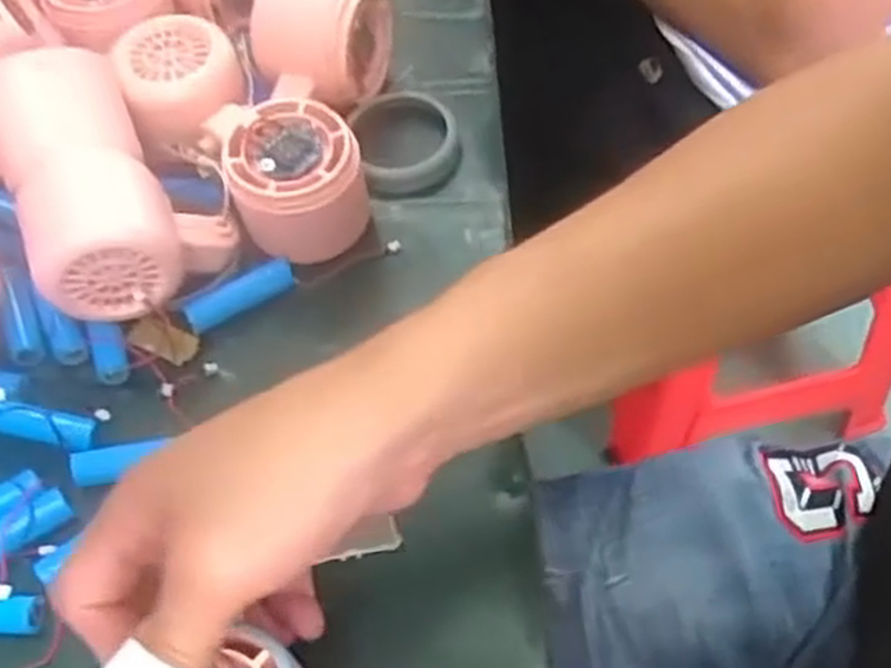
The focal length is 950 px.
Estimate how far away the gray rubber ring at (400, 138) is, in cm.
47.5
